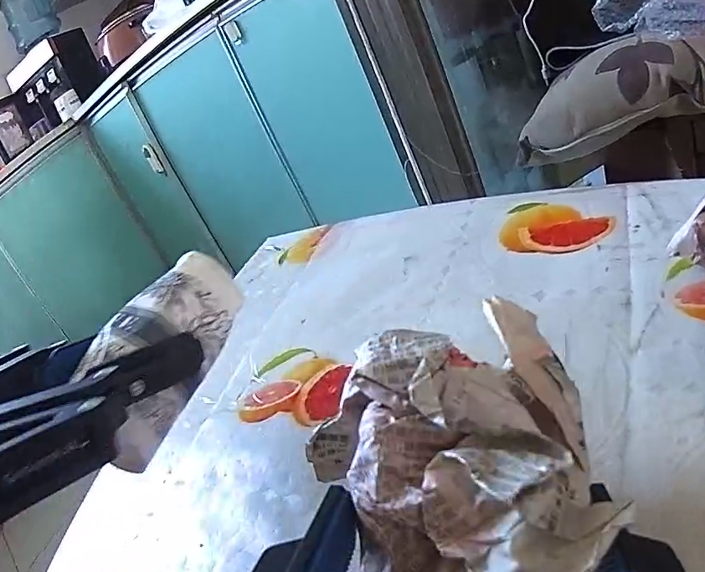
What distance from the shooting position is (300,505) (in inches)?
8.02

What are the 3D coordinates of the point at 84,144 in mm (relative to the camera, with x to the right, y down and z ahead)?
(-890, -480, 1476)

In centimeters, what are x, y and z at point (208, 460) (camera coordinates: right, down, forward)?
(-7.9, 8.8, 25.5)

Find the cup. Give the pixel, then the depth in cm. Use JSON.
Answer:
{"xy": [187, 310], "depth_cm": 21.4}

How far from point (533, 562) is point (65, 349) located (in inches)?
8.08

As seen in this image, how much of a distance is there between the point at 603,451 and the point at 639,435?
15 millimetres

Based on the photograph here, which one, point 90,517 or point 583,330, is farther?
point 90,517

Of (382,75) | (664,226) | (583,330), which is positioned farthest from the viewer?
(382,75)

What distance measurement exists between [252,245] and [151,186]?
1.307 ft

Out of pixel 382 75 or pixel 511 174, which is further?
pixel 511 174

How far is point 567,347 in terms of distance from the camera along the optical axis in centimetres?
20.9

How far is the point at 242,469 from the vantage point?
239mm

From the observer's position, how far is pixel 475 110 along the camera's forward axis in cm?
54.8

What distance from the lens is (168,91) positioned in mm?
1098

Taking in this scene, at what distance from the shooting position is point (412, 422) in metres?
0.101

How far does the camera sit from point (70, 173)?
4.770ft

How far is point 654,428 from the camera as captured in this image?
0.157 meters

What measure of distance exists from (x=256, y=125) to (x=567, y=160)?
2.058 feet
